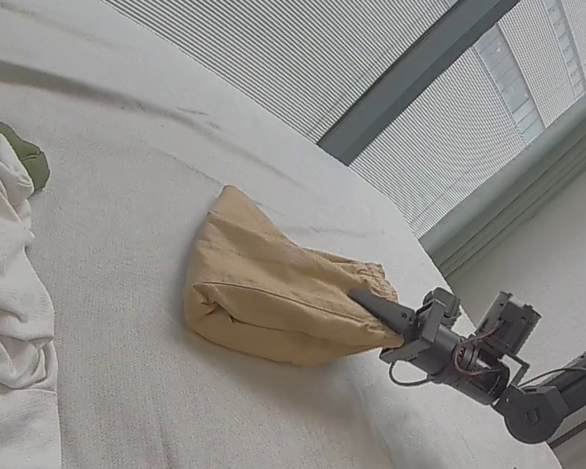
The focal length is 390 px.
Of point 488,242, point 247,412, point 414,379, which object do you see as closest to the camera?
point 247,412

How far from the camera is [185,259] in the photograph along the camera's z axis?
0.393m

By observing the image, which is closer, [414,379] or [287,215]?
[414,379]

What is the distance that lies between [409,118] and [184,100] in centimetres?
103.6

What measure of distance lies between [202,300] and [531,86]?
182.9 cm

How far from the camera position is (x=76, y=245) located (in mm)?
304

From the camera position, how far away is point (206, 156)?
60.3cm

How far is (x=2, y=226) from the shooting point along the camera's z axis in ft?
0.713

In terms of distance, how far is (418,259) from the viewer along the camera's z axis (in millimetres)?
1223

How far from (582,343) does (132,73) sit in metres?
2.095

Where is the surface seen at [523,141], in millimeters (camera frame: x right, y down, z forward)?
(1136, -495, 1740)

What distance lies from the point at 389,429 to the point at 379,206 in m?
1.040

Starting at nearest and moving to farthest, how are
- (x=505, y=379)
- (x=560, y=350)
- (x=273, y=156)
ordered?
(x=505, y=379)
(x=273, y=156)
(x=560, y=350)

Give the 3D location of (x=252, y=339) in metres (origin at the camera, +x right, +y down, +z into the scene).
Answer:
(-0.038, 0.095, 0.344)

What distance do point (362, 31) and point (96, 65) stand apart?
3.352 ft

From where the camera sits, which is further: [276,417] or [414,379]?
[414,379]

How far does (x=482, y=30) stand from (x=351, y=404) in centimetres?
141.5

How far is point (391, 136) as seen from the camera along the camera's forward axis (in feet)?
5.025

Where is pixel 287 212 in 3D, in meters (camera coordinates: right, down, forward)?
(-0.009, -0.038, 0.682)

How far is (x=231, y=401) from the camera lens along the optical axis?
30.3 cm

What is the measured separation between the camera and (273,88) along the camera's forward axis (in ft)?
4.357

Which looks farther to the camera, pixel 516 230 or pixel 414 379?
pixel 516 230

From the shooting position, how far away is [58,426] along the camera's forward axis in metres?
0.189
